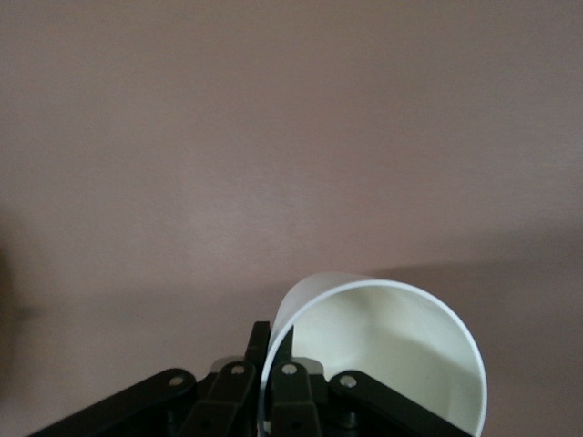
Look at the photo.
The spot at (27,53) or the spot at (423,357), which one's closer?
spot at (423,357)
At what distance from the camera does the spot at (382,156) appear (centimetres)? Number only.
25.1
camera to the spot at (312,216) longer than camera to the spot at (78,127)? (yes/no)
no
If I'm looking through this camera, how far away is the spot at (427,55) (centimetres)? Number only.
24.5
